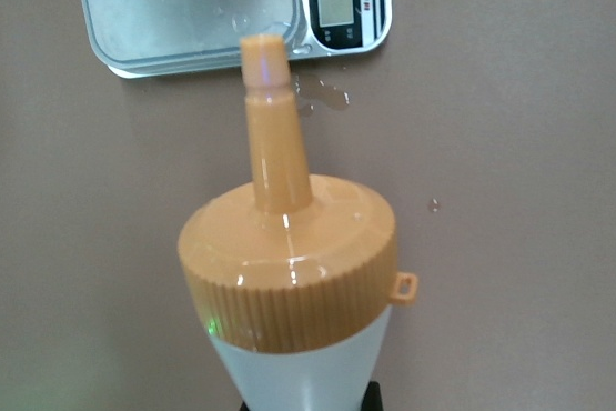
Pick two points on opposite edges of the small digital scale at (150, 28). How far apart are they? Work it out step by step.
Physical size: about 19.9 cm
Opposite edges: (88, 29), (389, 29)
Apparent size = 389 - 88 = 301 px
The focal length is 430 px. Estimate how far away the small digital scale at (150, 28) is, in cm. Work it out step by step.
Distance = focal length * physical size / apparent size = 430 * 19.9 / 301 = 28.4 cm
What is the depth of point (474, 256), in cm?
31.3
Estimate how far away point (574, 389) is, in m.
0.325
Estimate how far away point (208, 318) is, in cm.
9.2
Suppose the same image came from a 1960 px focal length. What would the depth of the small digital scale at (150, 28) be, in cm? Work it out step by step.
Distance = focal length * physical size / apparent size = 1960 * 19.9 / 301 = 129.6 cm
